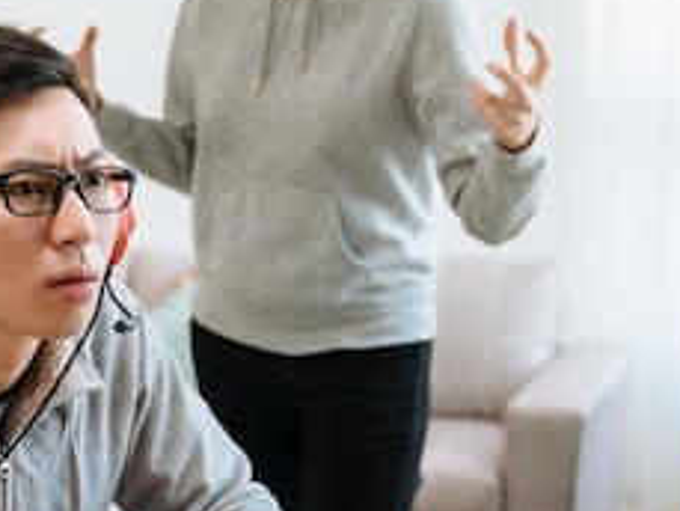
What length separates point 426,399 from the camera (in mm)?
2264

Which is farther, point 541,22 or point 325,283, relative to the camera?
point 541,22

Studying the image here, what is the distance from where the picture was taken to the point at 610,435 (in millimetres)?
3693

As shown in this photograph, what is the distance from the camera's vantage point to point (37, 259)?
1.33m

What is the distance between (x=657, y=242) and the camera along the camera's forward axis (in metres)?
4.42

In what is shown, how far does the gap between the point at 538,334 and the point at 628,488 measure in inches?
30.9

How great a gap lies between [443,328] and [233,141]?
1805 millimetres

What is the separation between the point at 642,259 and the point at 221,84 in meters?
2.39

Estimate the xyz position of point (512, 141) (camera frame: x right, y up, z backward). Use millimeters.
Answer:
(194, 130, -1994)

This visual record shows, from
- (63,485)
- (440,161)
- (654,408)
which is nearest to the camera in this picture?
(63,485)

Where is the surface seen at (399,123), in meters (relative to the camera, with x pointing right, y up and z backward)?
(0.07, 0.17, -2.21)

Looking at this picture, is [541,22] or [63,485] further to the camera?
[541,22]

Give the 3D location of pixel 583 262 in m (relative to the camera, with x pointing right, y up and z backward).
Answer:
(0.64, -0.02, -4.62)

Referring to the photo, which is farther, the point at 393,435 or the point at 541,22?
the point at 541,22

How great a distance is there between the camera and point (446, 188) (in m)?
2.13

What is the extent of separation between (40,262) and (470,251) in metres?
3.32

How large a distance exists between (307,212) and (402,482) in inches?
14.3

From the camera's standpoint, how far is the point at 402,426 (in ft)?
7.18

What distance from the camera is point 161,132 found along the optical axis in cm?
239

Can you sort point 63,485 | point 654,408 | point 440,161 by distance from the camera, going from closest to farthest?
point 63,485, point 440,161, point 654,408

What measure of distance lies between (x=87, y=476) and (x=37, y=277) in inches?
9.8

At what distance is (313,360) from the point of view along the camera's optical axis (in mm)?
2178

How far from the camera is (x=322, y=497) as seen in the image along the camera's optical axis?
2168 mm
